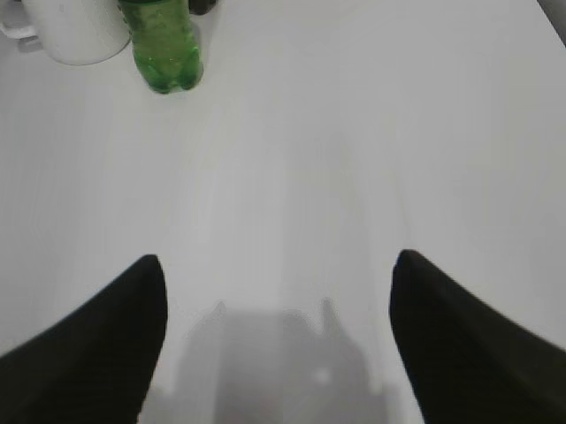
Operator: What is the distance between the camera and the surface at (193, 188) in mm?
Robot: Looks like 338 mm.
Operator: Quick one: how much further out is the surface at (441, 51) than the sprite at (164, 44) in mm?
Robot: Around 63 mm deeper.
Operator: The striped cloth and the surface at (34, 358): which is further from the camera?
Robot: I can't find the striped cloth in this picture.
